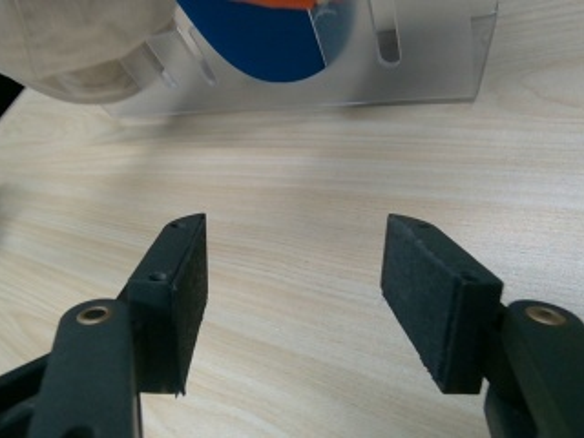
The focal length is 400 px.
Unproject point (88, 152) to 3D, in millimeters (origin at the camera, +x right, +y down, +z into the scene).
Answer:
(-181, -59, 339)

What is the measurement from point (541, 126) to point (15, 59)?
24.5 cm

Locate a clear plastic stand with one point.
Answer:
[424, 64]

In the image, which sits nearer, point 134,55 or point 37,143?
point 134,55

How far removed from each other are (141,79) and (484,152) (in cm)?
22.3

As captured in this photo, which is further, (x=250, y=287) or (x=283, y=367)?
(x=250, y=287)

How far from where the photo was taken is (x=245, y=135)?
0.26m

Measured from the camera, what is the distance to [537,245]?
0.499 ft

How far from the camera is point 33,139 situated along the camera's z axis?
41.0 centimetres

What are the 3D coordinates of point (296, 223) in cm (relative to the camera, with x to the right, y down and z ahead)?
(0.2, 0.2, 20.3)

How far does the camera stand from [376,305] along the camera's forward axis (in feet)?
0.54

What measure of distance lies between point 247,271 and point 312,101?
11.0cm

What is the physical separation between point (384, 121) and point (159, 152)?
165 mm

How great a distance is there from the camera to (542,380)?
0.06 meters

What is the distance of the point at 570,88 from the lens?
18.1 cm

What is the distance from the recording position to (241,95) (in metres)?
0.26

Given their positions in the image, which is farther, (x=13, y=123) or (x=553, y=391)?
(x=13, y=123)

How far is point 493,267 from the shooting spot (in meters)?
0.15
